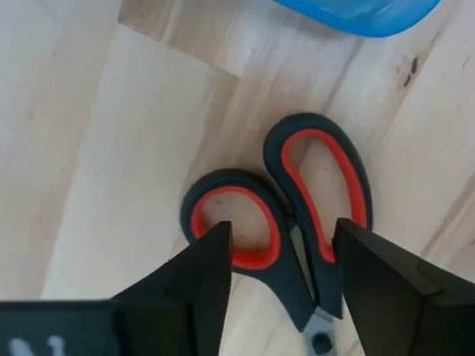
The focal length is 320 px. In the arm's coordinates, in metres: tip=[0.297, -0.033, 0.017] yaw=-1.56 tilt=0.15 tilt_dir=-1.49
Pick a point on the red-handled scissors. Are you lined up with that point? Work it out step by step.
Red-handled scissors: pixel (280, 219)
Where the gripper would land: (269, 205)
Gap right in the picture ≈ 0.005 m
Gap up in the picture ≈ -0.006 m
Picture right, in the arm's axes = (cos(yaw), sin(yaw)) = (cos(-1.56), sin(-1.56)) = (0.011, -1.000)
Picture up, in the arm's axes = (-sin(yaw), cos(yaw)) = (1.000, 0.011)
Move = gap right * picture right + gap up * picture up = 0.005 * (0.011, -1.000) + (-0.006) * (1.000, 0.011) = (-0.006, -0.005) m
Goal = tip + move = (0.297, -0.033) + (-0.006, -0.005) = (0.291, -0.038) m
Length of the move = sqrt((-0.006)^2 + (-0.005)^2) = 0.008 m
Lined up (within 0.02 m)? 0.008 < 0.02, so yes
